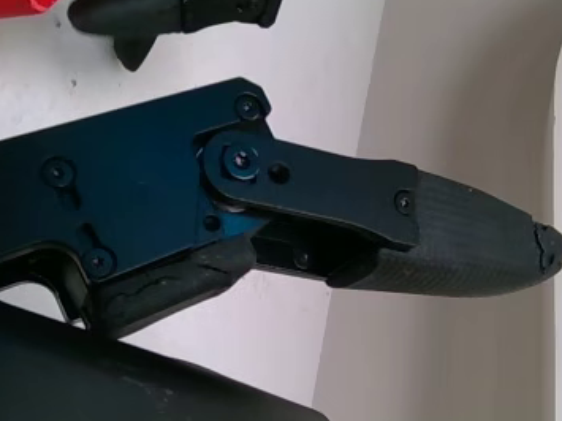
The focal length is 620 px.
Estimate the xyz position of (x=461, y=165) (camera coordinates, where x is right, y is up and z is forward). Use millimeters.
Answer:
(363, 90, 1264)

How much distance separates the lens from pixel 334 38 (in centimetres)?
77.1

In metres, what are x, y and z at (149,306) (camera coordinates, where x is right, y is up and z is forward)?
(-0.017, -0.013, 0.082)

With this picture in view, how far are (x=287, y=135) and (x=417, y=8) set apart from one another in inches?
44.26

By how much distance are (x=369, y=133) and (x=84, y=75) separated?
1.124m

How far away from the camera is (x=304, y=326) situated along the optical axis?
2.278 feet

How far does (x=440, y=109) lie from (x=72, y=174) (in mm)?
1357

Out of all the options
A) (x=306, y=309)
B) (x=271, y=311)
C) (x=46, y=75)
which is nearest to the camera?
(x=46, y=75)

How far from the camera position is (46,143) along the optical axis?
3.17 inches

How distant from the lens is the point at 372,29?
3.279ft

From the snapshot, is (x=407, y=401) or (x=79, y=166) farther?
(x=407, y=401)

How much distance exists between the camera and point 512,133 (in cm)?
127.8

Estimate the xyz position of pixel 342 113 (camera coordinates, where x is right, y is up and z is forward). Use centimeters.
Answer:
(8.2, 12.8, 84.1)

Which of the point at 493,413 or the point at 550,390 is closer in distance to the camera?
the point at 550,390

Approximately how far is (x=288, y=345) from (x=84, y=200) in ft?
1.912

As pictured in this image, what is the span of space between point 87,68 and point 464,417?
0.845 meters

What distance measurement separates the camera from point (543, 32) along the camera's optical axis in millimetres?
1418

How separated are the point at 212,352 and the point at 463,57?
1.178 m

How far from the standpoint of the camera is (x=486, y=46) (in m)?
1.445

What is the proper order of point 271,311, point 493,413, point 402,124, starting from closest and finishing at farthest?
point 271,311 → point 493,413 → point 402,124

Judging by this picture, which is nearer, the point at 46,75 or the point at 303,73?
the point at 46,75

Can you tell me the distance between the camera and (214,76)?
1.460 ft

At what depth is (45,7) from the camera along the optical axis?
0.198m
